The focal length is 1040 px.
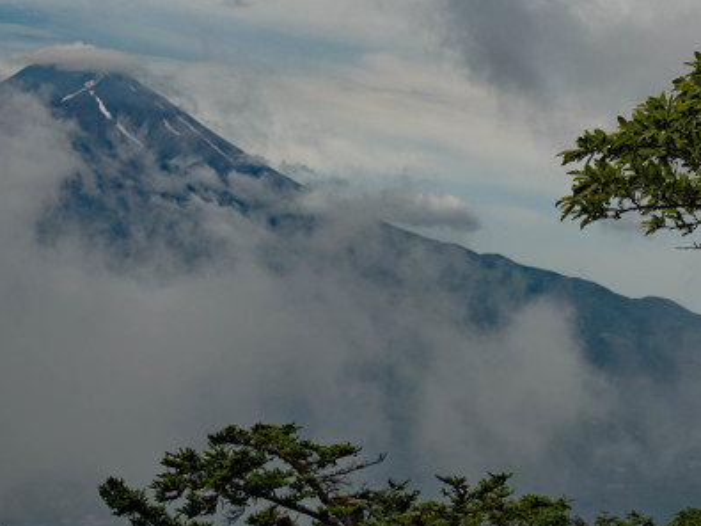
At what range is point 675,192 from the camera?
9685 millimetres

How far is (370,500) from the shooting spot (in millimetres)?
22388

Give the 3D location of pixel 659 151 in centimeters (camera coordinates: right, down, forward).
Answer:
(283, -102, 926)

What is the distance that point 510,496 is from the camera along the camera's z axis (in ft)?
70.9

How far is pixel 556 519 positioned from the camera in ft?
64.8

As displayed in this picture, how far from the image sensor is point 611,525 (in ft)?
61.2

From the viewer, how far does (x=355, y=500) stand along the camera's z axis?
869 inches

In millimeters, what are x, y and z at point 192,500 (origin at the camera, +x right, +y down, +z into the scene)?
(-3208, 5040, 23365)

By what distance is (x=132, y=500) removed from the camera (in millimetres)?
23776

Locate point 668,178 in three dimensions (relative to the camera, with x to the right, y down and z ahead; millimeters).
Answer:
(2988, -800, 9504)

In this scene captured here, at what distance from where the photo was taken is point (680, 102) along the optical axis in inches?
348

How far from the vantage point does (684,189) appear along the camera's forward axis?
31.6 feet
